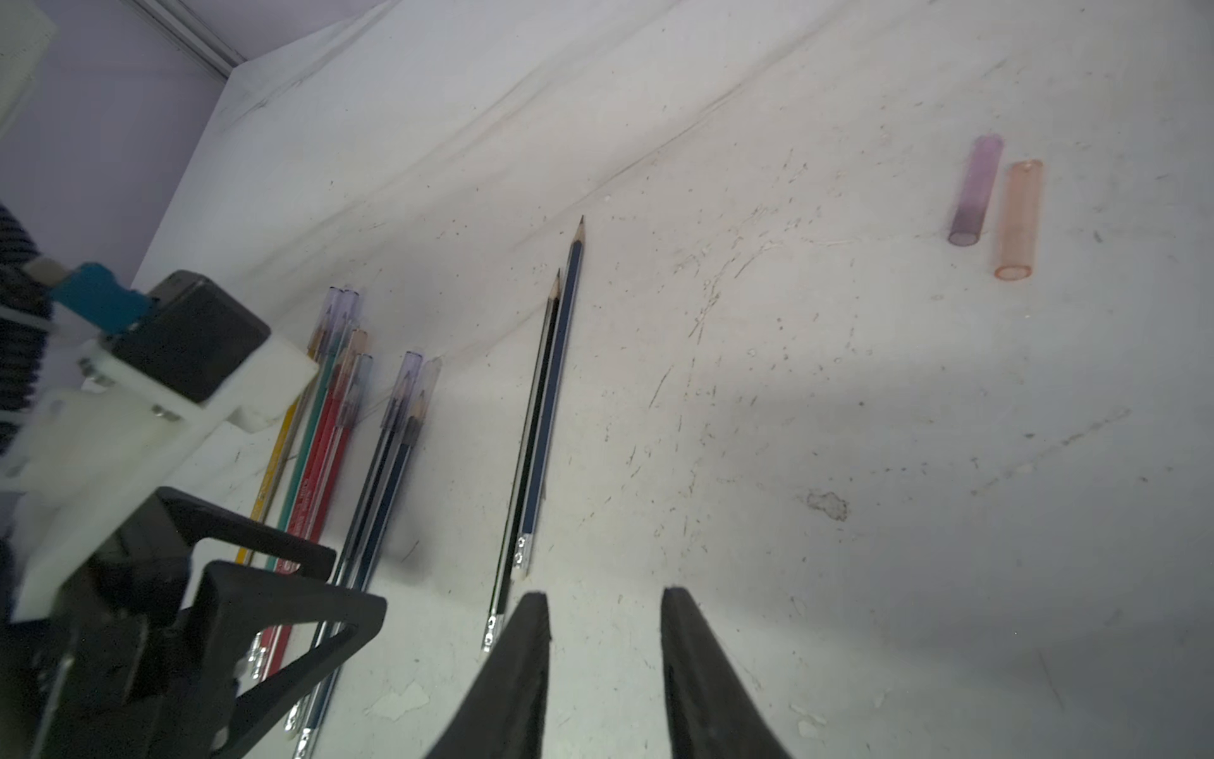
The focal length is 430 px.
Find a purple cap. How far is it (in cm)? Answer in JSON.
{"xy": [974, 191], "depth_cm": 18.1}
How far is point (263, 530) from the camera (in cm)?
19.3
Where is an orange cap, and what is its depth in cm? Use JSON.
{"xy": [1018, 220], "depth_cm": 17.0}
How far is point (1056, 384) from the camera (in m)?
0.153
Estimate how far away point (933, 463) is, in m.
0.159
